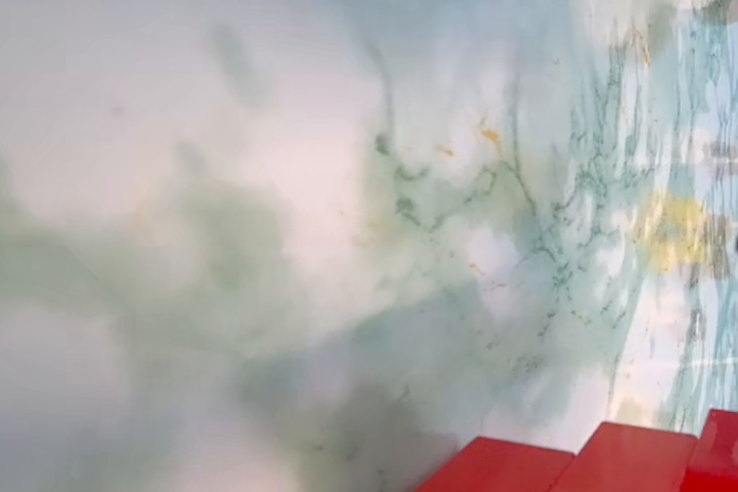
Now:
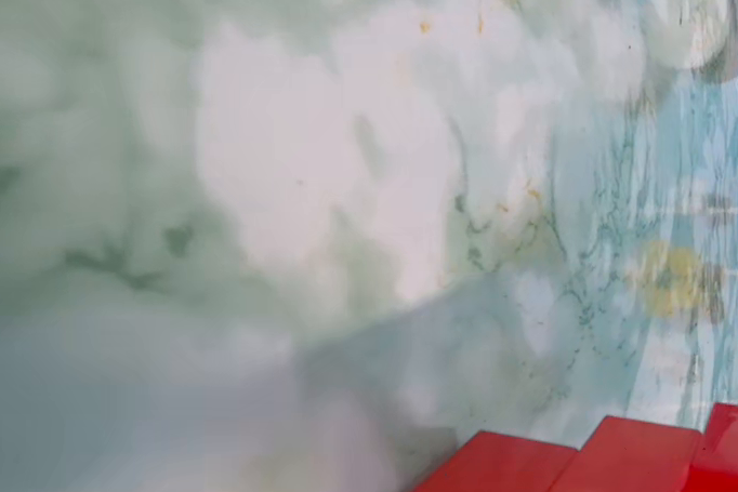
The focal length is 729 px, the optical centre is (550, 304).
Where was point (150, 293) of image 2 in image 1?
out of view
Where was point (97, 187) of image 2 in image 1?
out of view
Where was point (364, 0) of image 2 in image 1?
out of view
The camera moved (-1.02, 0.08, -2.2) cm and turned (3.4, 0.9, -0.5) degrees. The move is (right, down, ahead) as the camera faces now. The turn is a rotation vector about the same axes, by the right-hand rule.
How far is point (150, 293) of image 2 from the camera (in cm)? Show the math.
Same point in image 1: out of view, so can't triangulate
Depth by eye ≈ 7.0 cm
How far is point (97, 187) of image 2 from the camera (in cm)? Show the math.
Same point in image 1: out of view, so can't triangulate
Depth by eye ≈ 6.4 cm
